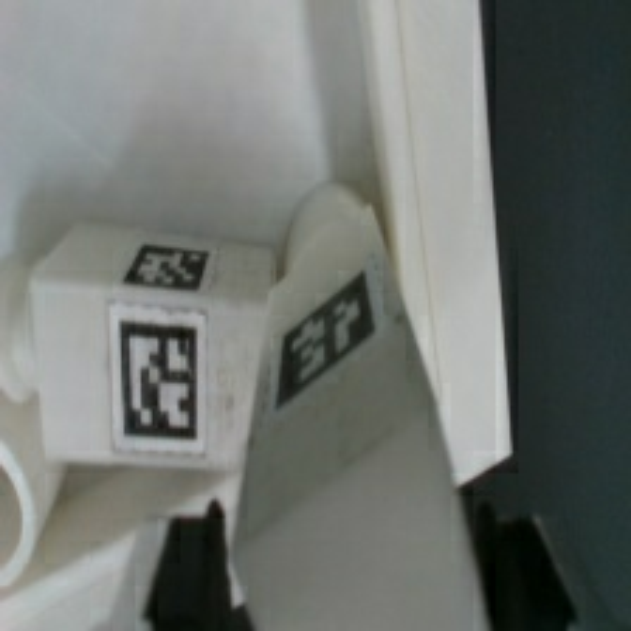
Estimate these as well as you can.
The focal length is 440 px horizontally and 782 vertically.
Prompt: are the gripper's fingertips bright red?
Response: no, they're black

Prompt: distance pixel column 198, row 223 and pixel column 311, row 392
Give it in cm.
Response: 8.3cm.

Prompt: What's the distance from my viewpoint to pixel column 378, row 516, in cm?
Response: 6.3cm.

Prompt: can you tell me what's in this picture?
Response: it's a close-up of white block-like parts with black and white square-patterned markers on them, next to a raised white edge, with dark gripper fingers at the bottom around one of the parts.

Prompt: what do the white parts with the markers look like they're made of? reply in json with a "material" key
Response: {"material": "plastic"}

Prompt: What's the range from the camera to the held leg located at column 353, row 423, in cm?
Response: 6.6cm.

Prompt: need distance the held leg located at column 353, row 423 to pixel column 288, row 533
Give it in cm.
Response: 1.3cm.

